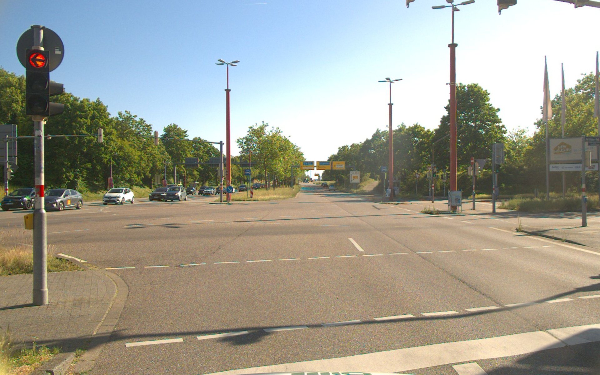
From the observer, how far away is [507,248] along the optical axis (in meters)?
13.1

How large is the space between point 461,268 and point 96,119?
2472 inches

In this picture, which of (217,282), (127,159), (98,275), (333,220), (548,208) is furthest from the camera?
(127,159)

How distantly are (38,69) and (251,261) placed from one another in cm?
564

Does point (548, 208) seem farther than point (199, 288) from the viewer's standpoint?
Yes

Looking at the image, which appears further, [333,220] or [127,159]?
[127,159]

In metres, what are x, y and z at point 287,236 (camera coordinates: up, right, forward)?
(-1.53, -0.54, 15.59)

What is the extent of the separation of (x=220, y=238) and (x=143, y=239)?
2.23m

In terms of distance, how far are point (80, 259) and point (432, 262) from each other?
24.8 feet

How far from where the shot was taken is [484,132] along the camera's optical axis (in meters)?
67.2

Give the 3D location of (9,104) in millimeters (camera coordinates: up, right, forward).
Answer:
(11203, -43523, 74452)

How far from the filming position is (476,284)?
8.23 meters

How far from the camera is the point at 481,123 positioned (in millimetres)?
63547

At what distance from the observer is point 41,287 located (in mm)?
7808

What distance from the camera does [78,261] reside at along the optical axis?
10082 mm

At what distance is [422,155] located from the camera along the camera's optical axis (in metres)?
73.5

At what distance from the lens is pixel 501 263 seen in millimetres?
10576

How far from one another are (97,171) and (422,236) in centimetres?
7192

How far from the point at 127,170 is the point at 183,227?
61697mm

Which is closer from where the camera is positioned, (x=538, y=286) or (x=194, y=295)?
(x=194, y=295)

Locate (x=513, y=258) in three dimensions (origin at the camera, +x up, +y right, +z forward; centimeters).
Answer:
(-159, 468, 1132)

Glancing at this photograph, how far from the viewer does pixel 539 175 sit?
221ft

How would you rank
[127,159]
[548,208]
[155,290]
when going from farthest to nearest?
1. [127,159]
2. [548,208]
3. [155,290]
